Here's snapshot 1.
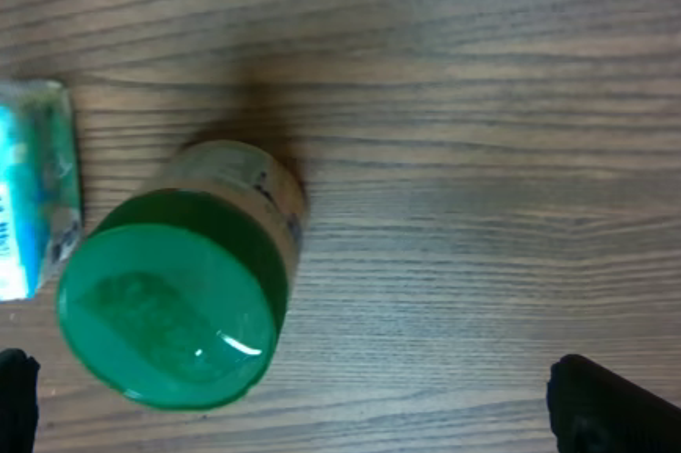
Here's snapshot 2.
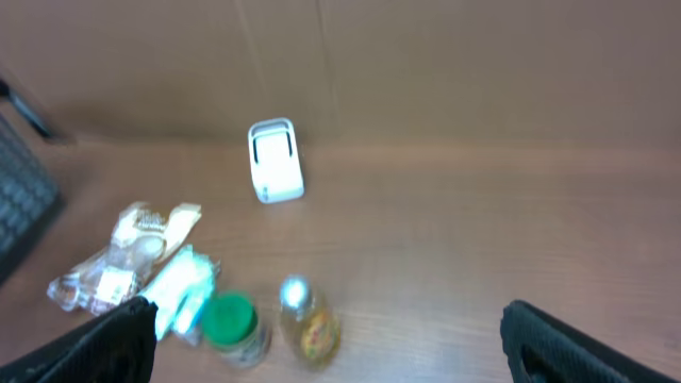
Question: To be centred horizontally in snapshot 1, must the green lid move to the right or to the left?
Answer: Right.

